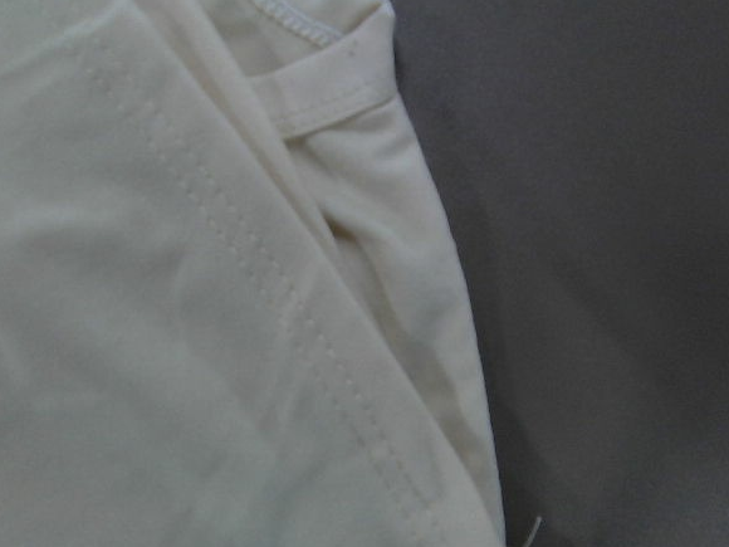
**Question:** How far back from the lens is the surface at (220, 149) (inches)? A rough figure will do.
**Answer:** 5

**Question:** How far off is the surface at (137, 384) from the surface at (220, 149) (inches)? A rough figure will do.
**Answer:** 2

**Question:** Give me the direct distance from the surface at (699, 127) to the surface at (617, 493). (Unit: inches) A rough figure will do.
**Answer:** 4

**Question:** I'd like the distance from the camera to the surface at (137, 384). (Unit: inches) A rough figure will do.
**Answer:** 5

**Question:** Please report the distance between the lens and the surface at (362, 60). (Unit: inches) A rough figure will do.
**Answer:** 5

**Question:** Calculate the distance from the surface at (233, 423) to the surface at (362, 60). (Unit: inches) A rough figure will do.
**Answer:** 4

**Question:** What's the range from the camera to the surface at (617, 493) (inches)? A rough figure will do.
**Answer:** 6

